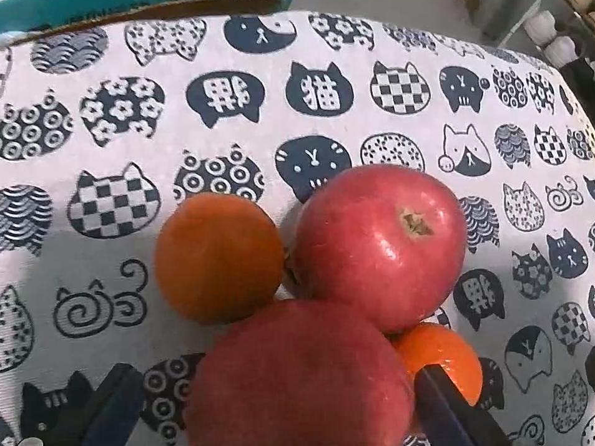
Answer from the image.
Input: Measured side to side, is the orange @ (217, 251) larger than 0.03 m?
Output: Yes
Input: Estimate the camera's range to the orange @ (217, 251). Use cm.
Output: 12.0 cm
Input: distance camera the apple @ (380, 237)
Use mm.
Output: 122 mm
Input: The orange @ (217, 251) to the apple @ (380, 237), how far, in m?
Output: 0.053 m
